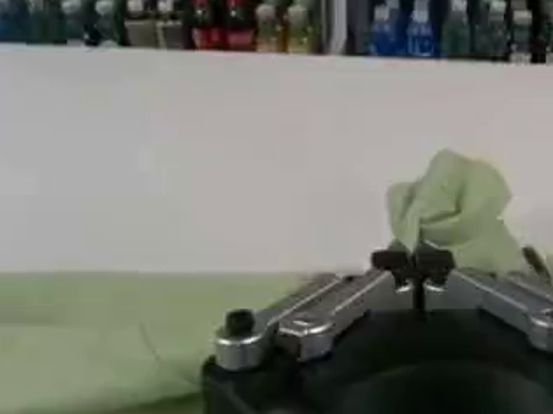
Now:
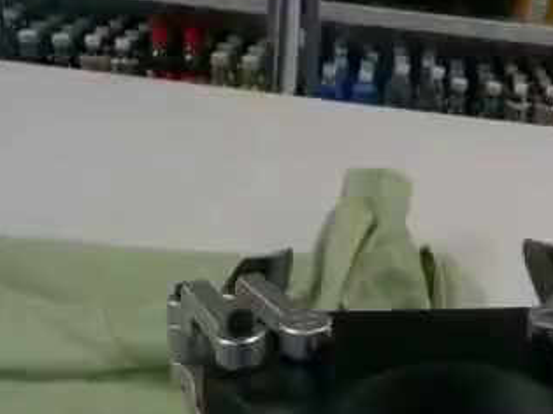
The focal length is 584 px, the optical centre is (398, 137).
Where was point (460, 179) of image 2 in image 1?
[550, 143]
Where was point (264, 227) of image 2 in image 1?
[323, 224]
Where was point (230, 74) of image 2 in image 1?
[278, 26]
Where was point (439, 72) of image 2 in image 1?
[500, 6]
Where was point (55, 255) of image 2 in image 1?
[82, 280]
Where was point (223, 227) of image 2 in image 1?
[275, 227]
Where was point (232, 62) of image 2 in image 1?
[278, 13]
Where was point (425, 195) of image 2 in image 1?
[511, 167]
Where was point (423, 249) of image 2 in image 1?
[519, 243]
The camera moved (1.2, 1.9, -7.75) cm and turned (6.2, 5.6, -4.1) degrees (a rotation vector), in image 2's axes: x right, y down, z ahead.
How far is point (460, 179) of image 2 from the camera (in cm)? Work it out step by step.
Same point in image 1: (550, 143)
Lens distortion: small
Corrected for the turn = (550, 143) rotated by (-6.2, -5.6, 4.1) degrees = (488, 214)
Shift in y = 214 - 179 = 35 px
Pixels from centre = 214 - 137 = 77 px
Depth = (focal length * move down - pixels from centre * move ahead) / shift = (584 * 1.9 - 77 * (-7.75)) / 35 = (1109.6 - (-596.75)) / 35 = 1706.35 / 35 = 48.8 cm
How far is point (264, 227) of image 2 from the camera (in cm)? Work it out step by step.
Same point in image 1: (323, 224)
Lens distortion: small
Corrected for the turn = (323, 224) rotated by (-6.2, -5.6, 4.1) degrees = (253, 284)
Shift in y = 284 - 227 = 57 px
Pixels from centre = 284 - 137 = 147 px
Depth = (focal length * move down - pixels from centre * move ahead) / shift = (584 * 1.9 - 147 * (-7.75)) / 57 = (1109.6 - (-1139.25)) / 57 = 2248.85 / 57 = 39.5 cm
